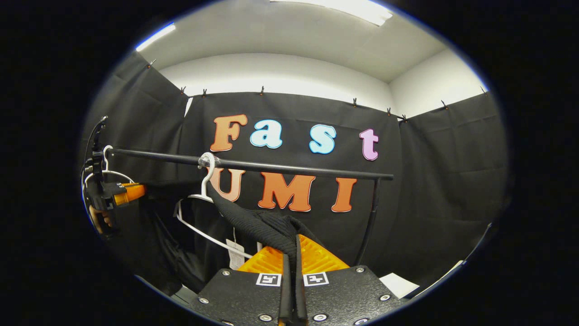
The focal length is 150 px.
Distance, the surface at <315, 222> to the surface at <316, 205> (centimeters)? Just about 15.9 cm.
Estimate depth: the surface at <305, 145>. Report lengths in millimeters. Somewhere near 1048 mm.
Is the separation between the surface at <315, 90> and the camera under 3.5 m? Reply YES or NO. YES
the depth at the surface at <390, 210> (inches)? It's roughly 40.8 in from the lens.
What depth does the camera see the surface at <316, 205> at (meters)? It's 1.013 m away.
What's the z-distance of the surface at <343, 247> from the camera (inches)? About 39.3 in.
